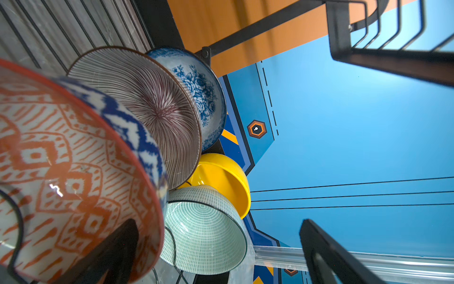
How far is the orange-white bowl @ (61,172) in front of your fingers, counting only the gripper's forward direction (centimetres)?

2 cm.

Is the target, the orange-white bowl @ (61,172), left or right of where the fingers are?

Left.

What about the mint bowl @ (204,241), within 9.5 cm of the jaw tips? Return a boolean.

False

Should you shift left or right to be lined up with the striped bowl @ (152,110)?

Left.

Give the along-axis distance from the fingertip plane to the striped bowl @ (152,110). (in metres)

0.10 m.

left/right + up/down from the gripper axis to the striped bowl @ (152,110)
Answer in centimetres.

Left by 7 cm / up by 4 cm.

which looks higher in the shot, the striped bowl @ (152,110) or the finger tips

The striped bowl @ (152,110).

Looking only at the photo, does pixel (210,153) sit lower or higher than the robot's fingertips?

Higher.

